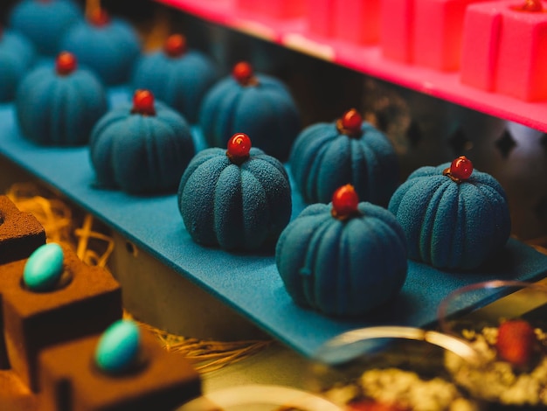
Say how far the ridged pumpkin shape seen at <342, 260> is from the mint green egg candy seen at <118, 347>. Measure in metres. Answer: 0.118m
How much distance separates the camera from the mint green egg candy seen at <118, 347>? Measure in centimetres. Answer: 52.2cm
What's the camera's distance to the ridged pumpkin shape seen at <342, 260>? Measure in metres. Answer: 0.585m
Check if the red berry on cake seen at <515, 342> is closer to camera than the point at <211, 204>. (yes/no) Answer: yes
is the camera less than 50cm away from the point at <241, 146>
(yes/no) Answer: no
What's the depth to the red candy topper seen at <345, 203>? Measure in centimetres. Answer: 58.6cm
